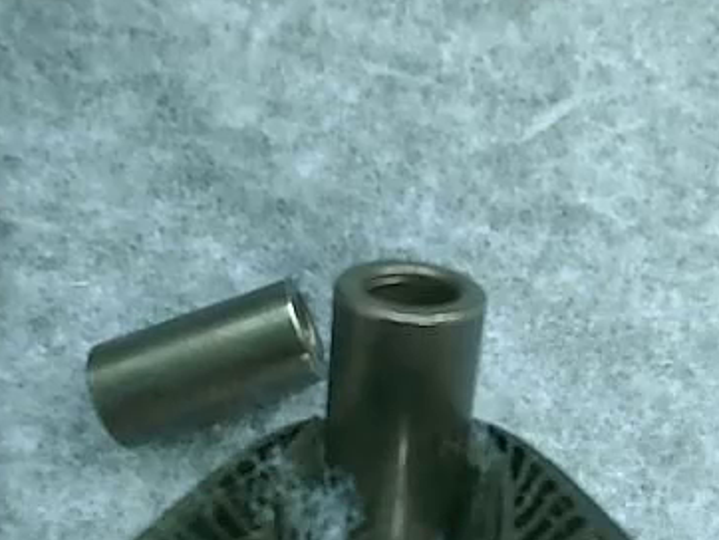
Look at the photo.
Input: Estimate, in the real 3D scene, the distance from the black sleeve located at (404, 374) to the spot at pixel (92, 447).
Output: 7.5 centimeters
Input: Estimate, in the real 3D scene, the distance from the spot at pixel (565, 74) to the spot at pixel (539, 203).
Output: 2.3 centimeters
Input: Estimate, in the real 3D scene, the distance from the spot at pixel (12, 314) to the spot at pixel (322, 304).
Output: 5.2 centimeters
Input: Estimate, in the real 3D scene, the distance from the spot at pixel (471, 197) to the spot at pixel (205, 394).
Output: 5.5 centimeters
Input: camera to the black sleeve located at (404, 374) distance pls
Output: 10.4 centimeters
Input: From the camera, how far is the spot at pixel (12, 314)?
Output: 15.8 centimeters
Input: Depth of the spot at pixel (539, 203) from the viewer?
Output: 15.3 centimeters
